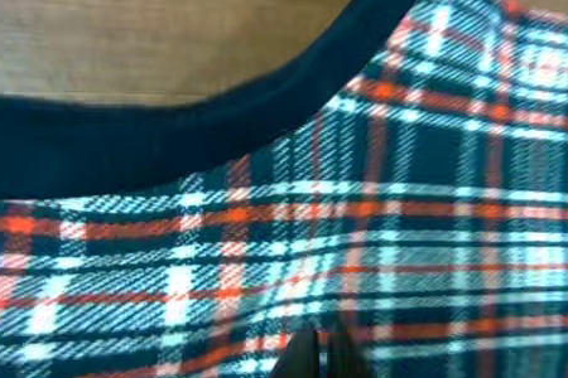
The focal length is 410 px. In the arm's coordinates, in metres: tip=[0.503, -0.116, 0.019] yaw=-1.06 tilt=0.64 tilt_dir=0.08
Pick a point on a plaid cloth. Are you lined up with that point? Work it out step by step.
Plaid cloth: pixel (491, 197)
Where the gripper would land if it went straight down: (297, 322)
Gap right in the picture ≈ 0.069 m
Gap up in the picture ≈ 0.041 m
Picture right, in the arm's axes = (cos(yaw), sin(yaw)) = (cos(-1.06), sin(-1.06)) = (0.489, -0.872)
Picture up, in the arm's axes = (-sin(yaw), cos(yaw)) = (0.872, 0.489)
Move = gap right × picture right + gap up × picture up = 0.069 × (0.489, -0.872) + 0.041 × (0.872, 0.489) = (0.069, -0.040) m
New position = tip + move = (0.503, -0.116) + (0.069, -0.040) = (0.572, -0.156) m
Length of the move = √(0.069² + (-0.040)²) = 0.080 m
Lined up (within 0.02 m)? 0.080 ≥ 0.02, so no
